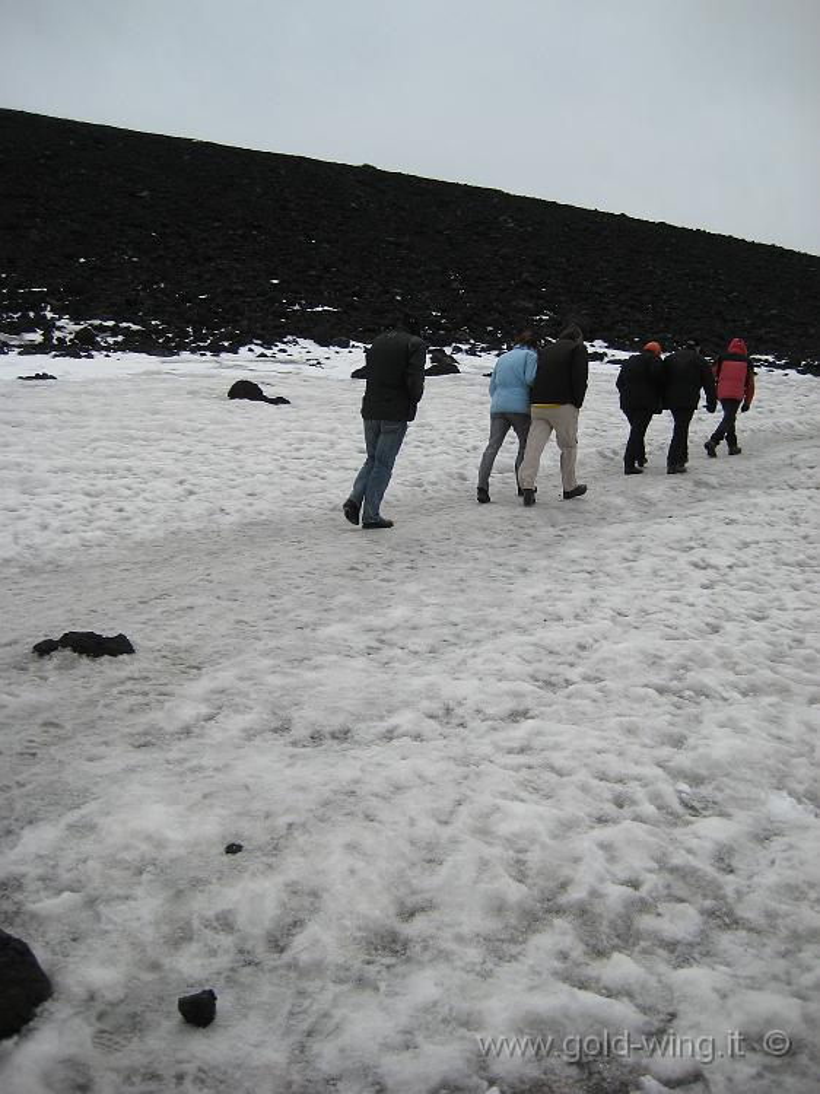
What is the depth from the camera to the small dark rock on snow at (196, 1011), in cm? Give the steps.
Edges: (203, 988), (203, 1029)
Physical size across the line of sight ≈ 13.6 cm
Size in the image = 1029 - 988 = 41 px
Focal length ≈ 760 px
Depth = focal length * physical size / size in the image = 760 * 13.6 / 41 = 252.1 cm
